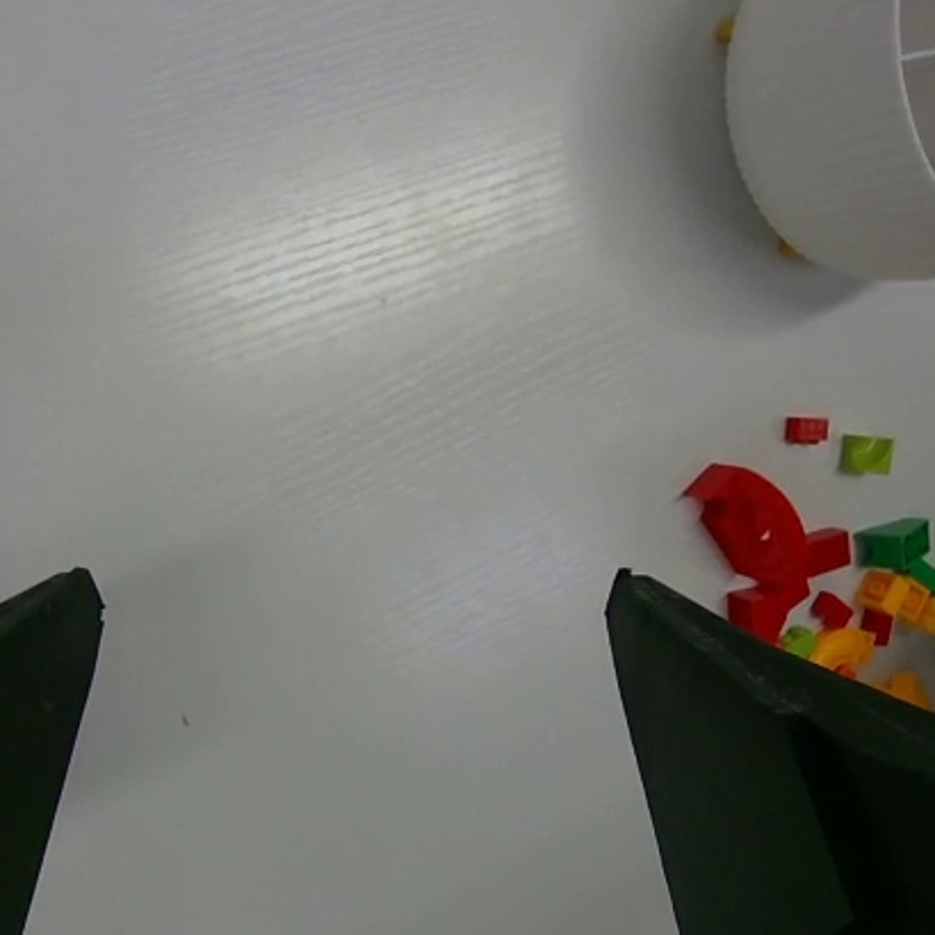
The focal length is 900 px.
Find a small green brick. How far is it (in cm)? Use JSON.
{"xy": [895, 543], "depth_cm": 38.7}
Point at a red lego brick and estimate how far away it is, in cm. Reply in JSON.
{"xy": [833, 612], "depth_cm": 39.3}
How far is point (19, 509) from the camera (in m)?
0.282
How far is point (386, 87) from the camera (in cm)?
30.5
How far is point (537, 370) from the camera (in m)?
0.337
